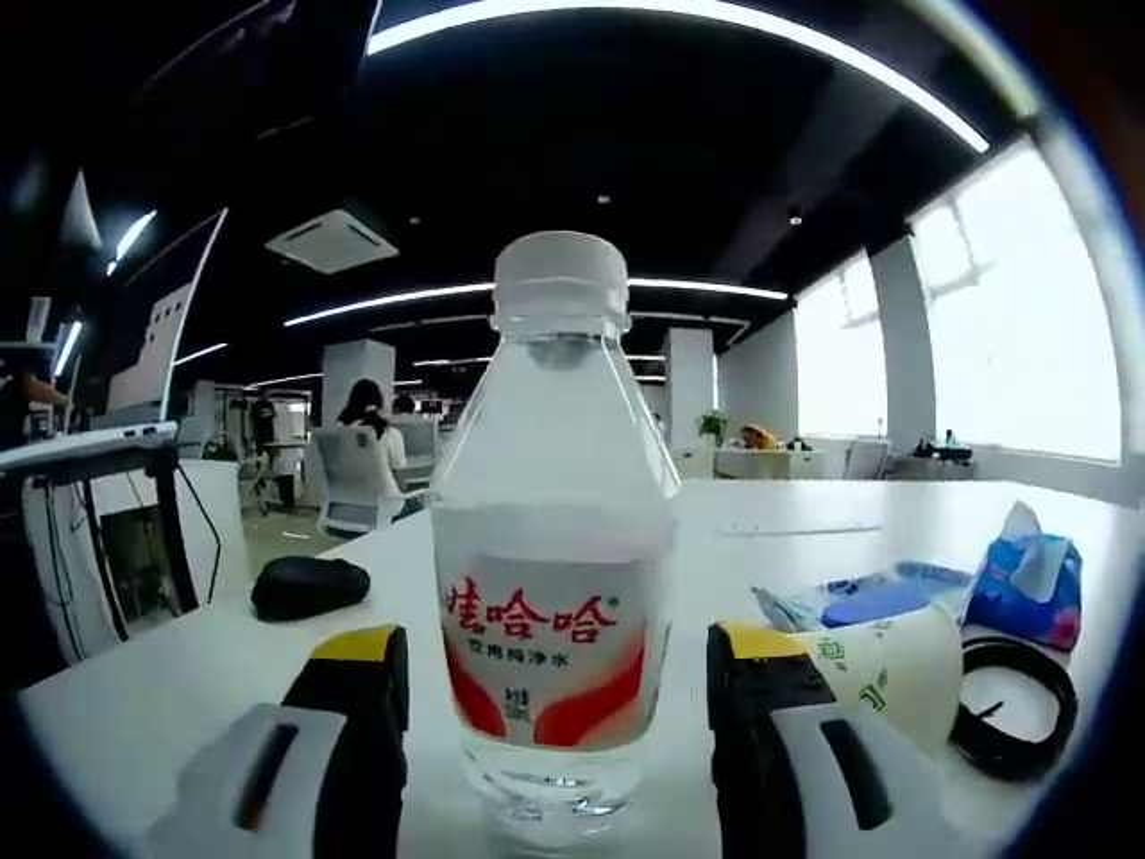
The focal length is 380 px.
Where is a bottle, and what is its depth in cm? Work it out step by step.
Pixel: (555, 482)
Opposite edges: (433, 534), (667, 553)
Apparent span = √((667 − 433)² + (553 − 534)²) = 235 px
True span ≈ 4.9 cm
Depth = focal length × true span ÷ apparent span = 380 × 4.9 ÷ 235 = 7.9 cm
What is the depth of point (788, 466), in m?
3.281
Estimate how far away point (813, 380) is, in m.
4.036
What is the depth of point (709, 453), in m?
3.374
